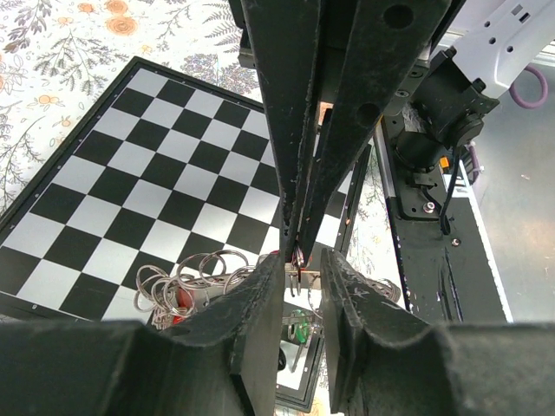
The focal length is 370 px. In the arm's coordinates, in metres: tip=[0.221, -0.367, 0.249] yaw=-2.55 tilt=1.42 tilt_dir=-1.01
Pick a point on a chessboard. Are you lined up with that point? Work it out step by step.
Chessboard: at (111, 173)
Where the gripper would land if lowered vertically: (296, 268)
Gap right in the image ≈ -0.156 m
Gap up in the image ≈ 0.168 m
Image right, in the arm's axes = (cos(yaw), sin(yaw)) = (cos(-2.55), sin(-2.55)) = (-0.830, -0.558)
Image up, in the arm's axes = (-sin(yaw), cos(yaw)) = (0.558, -0.830)
Move = gap right * image right + gap up * image up = -0.156 * (-0.830, -0.558) + 0.168 * (0.558, -0.830) = (0.223, -0.052) m
Goal = tip + move = (0.221, -0.367) + (0.223, -0.052) = (0.444, -0.419) m
Length of the move = sqrt(0.223^2 + (-0.052)^2) = 0.229 m
Lined up (within 0.02 m)? 0.229 >= 0.02, so no
